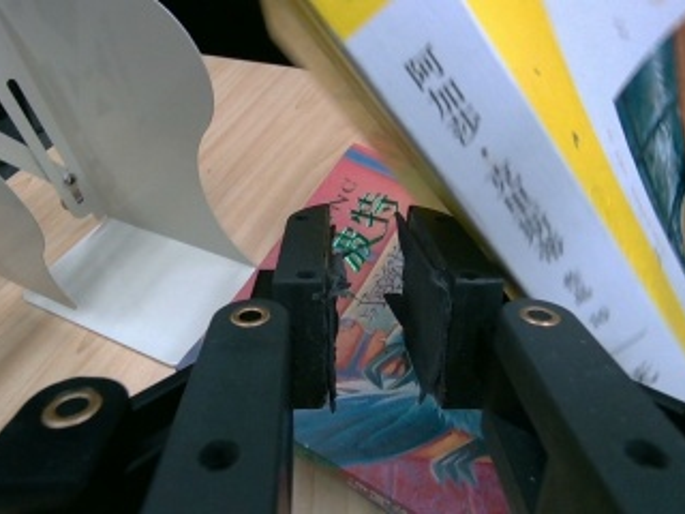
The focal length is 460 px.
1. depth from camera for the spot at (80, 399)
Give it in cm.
6.2 cm
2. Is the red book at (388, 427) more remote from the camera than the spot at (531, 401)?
yes
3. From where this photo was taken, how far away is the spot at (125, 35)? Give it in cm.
21.7 cm
